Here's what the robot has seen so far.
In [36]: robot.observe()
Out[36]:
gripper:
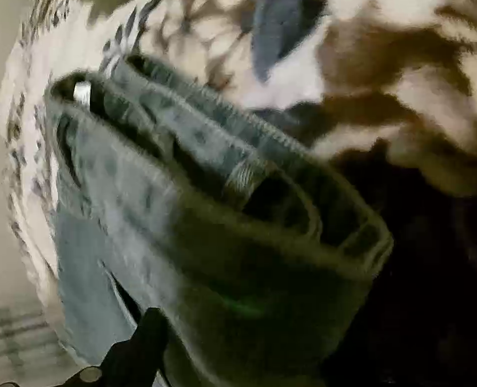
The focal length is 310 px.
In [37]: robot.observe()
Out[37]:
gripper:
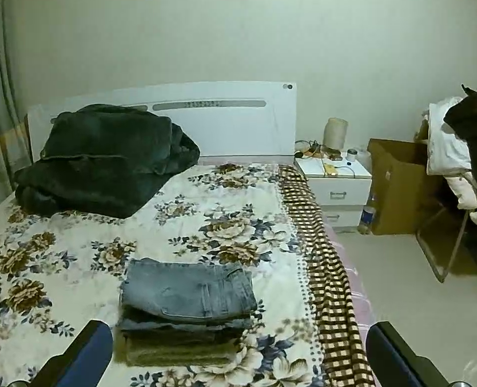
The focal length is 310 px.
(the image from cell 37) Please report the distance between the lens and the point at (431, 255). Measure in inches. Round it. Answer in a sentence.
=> From the lens, the point at (431, 255) is about 73 in away.
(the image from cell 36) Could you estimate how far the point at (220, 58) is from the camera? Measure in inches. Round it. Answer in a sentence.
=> Relative to the camera, the point at (220, 58) sits at a depth of 6 in.
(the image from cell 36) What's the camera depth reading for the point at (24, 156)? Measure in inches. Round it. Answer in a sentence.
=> The distance between the lens and the point at (24, 156) is 22 in.
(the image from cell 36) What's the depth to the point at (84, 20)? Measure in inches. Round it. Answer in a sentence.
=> The point at (84, 20) lies at roughly 12 in from the camera.
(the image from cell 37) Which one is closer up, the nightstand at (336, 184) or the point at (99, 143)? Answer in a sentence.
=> Between the point at (99, 143) and the nightstand at (336, 184), the nearer to the camera turns out to be the point at (99, 143).
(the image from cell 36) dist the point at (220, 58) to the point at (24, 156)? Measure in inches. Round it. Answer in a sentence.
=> A string stretched from the point at (220, 58) to the point at (24, 156) would measure 24 in.
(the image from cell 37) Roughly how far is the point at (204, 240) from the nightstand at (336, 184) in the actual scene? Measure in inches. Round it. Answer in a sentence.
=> The point at (204, 240) and the nightstand at (336, 184) are 41 in apart.
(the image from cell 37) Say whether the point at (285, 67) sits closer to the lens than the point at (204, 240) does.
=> Nope
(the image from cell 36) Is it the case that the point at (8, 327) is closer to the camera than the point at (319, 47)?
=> Nope
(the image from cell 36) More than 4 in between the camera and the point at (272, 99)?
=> Yep
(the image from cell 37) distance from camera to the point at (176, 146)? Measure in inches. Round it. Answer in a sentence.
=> The point at (176, 146) has a depth from the camera of 70 in.
